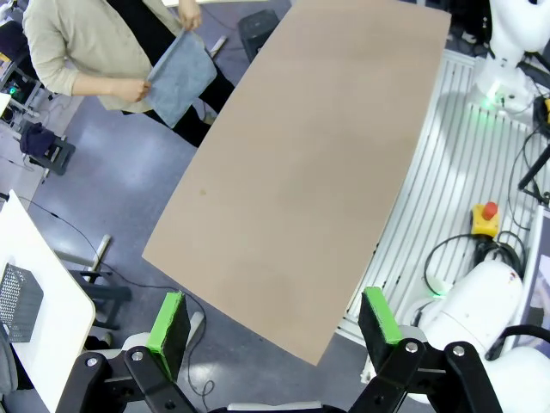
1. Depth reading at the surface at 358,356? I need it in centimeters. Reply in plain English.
By my estimate, the surface at 358,356 is 140.7 centimeters from the camera.
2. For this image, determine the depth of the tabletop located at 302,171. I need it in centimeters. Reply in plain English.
Along the camera's viewing axis, the tabletop located at 302,171 is 80.7 centimeters out.
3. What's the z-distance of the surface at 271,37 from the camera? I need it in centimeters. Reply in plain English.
The depth of the surface at 271,37 is 101.0 centimeters.
